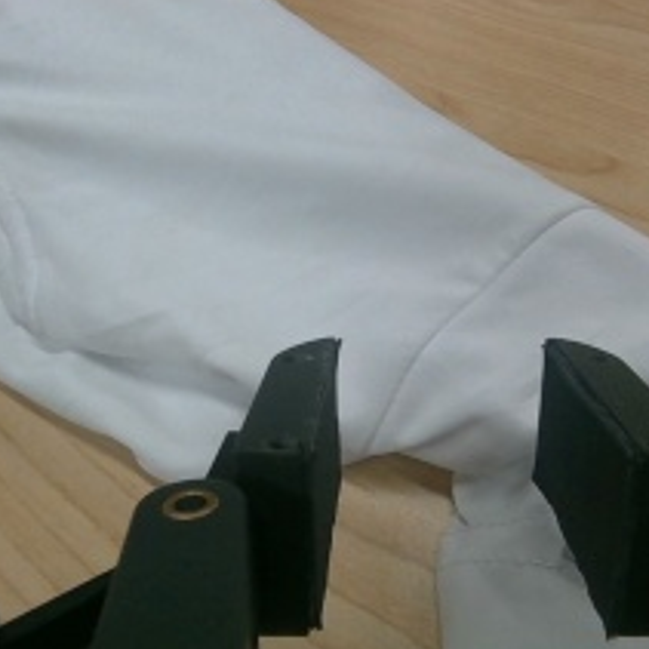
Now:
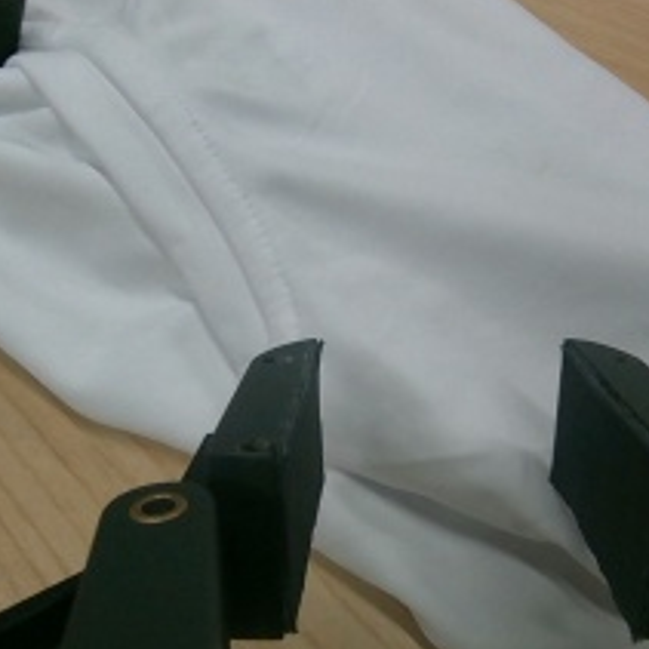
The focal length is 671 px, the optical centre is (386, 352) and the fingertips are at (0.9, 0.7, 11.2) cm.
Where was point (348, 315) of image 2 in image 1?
[74, 229]
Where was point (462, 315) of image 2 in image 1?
[180, 231]
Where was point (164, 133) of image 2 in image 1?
out of view
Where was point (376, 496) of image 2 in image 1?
[100, 366]
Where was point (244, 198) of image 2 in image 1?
out of view
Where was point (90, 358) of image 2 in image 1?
out of view
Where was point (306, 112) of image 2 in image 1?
[30, 64]
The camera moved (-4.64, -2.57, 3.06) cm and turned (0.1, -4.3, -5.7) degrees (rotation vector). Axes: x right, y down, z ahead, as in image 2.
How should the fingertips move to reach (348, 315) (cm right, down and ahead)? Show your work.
In image 1: (74, 229)
Lens distortion: small
Corrected for the turn = (74, 229) rotated by (-0.1, 4.3, 5.7) degrees = (146, 207)
Parallax in x = 146 - 348 = -202 px
Pixels from centre = 146 - 386 = -240 px
Depth = (focal length · move right - pixels from centre · move ahead) / parallax = (671 · (-4.64) - (-240) · 3.06) / (-202) = (-3113.44 - (-734.4)) / (-202) = -2379.04 / (-202) = 11.8 cm
Right of the camera = (x - centre x) · depth / focal length = (348 - 386) · 11.8 / 671 = -0.7 cm
Down from the camera = (y - centre y) · depth / focal length = (315 - 352) · 11.8 / 671 = -0.7 cm
From the fingertips = (right, down, depth) - fingertips = (-0.7, -0.7, 11.8) - (0.9, 0.7, 11.2) = (-1.6, -1.4, 0.6) cm
Is that point where the fingertips would close? maybe
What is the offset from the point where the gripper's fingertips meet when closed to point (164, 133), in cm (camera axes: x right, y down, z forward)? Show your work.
In image 1: out of view, so can't triangulate
Estimated depth ≈ 13.7 cm
Right of the camera = (x - centre x) · depth / focal length = (164 - 386) · 13.7 / 671 = -4.5 cm
Down from the camera = (y - centre y) · depth / focal length = (133 - 352) · 13.7 / 671 = -4.5 cm
From the fingertips = (right, down, depth) - fingertips = (-4.5, -4.5, 13.7) - (0.9, 0.7, 11.2) = (-5.4, -5.2, 2.5) cm
Is that point where the fingertips would close? no
